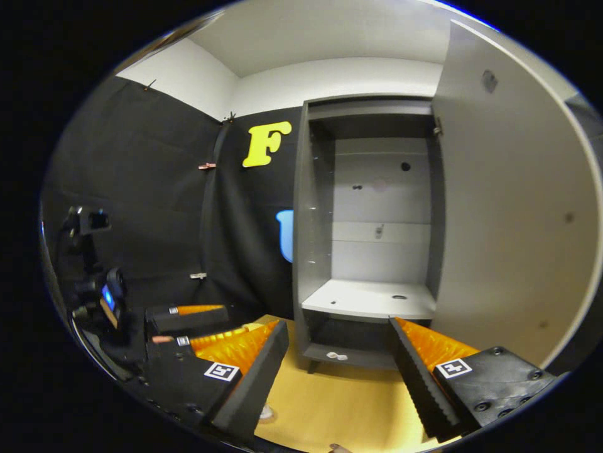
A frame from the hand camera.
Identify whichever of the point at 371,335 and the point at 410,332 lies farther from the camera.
the point at 371,335

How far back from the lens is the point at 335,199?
75.1 centimetres

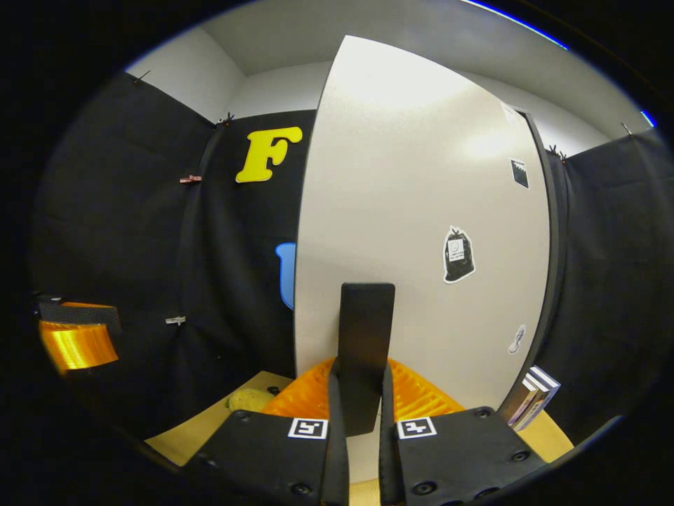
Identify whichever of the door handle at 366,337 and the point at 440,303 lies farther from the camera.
the point at 440,303

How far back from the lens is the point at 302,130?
85.5 centimetres

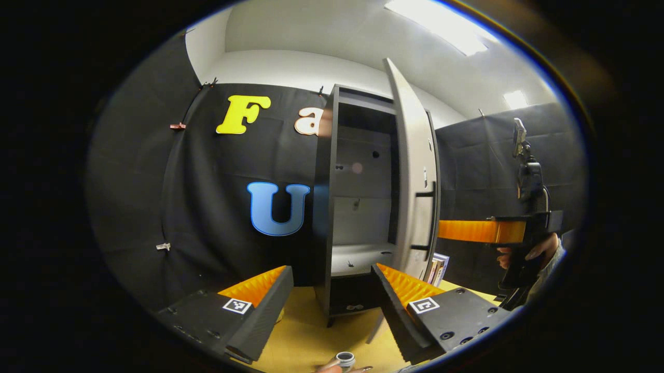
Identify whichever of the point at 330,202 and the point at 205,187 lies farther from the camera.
the point at 205,187

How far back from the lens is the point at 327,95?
103.0 centimetres

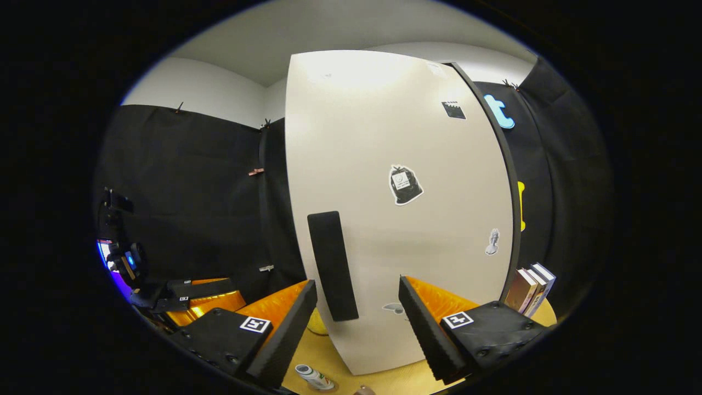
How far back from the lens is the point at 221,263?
71.5 centimetres

